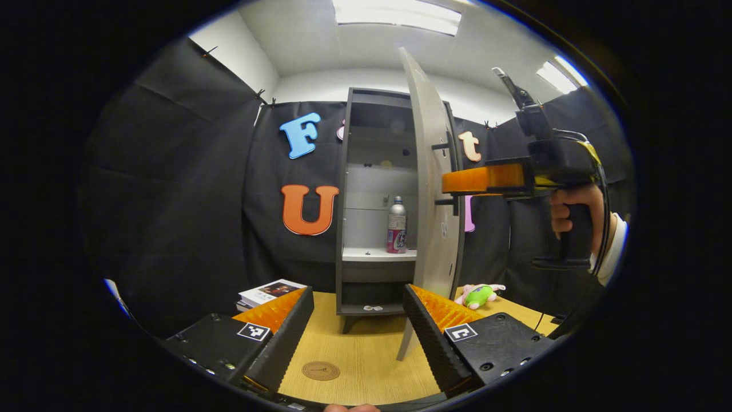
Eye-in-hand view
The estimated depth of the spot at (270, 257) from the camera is 85.5 cm.
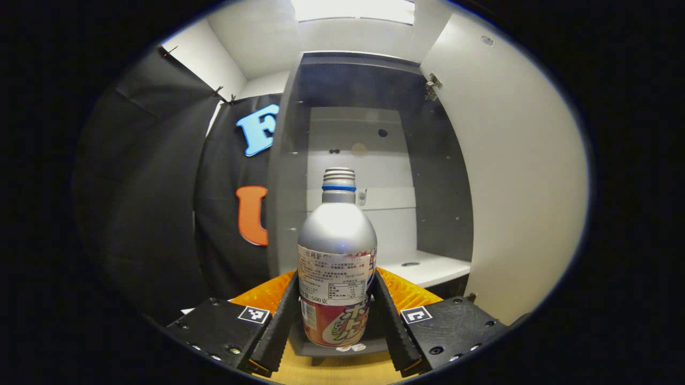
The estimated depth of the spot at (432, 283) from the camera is 21.0 cm.
